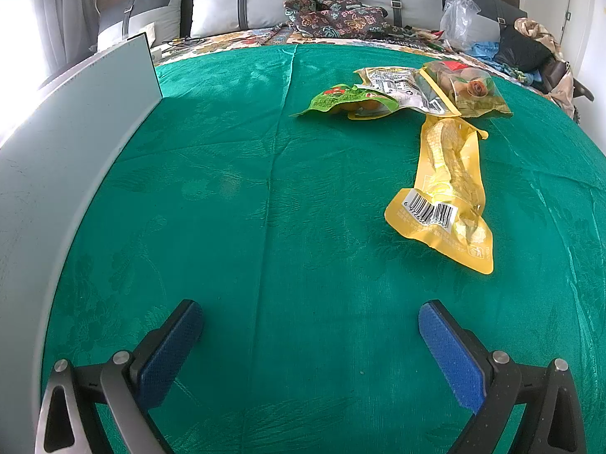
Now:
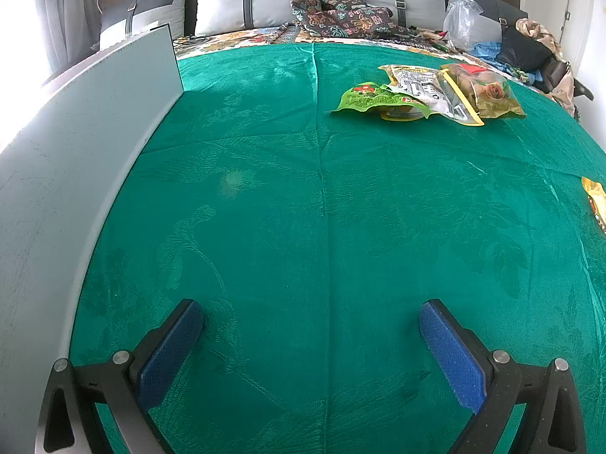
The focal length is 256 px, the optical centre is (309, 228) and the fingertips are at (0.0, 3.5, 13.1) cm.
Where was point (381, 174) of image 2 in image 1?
[334, 182]
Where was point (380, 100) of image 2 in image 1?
[344, 98]
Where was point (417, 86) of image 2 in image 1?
[389, 84]
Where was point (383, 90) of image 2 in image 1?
[353, 90]
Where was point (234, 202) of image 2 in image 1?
[185, 212]
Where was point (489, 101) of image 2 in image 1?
[471, 99]
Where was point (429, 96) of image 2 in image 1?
[401, 92]
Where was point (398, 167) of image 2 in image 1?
[355, 173]
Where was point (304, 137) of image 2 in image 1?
[262, 144]
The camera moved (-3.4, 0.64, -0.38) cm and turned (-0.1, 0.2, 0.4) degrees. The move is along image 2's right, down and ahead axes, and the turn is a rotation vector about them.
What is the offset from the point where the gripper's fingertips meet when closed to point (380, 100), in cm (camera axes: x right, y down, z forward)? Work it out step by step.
Match in image 1: (344, 98)
Lens distortion: too large to triangulate
Depth by eye ≈ 19.0 cm
Right of the camera ≈ 6.0 cm
Down from the camera ≈ -10.7 cm
From the fingertips = (right, down, depth) − fingertips = (6.0, -10.7, 19.0) − (0.0, 3.5, 13.1) = (6.0, -14.2, 5.9) cm
Between the fingers? no
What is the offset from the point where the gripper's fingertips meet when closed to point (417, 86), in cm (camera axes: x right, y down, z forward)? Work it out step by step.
Match in image 1: (389, 84)
Lens distortion: too large to triangulate
Depth by eye ≈ 21.5 cm
Right of the camera ≈ 11.0 cm
Down from the camera ≈ -14.5 cm
From the fingertips = (right, down, depth) − fingertips = (11.0, -14.5, 21.5) − (0.0, 3.5, 13.1) = (11.0, -18.0, 8.4) cm
Between the fingers? no
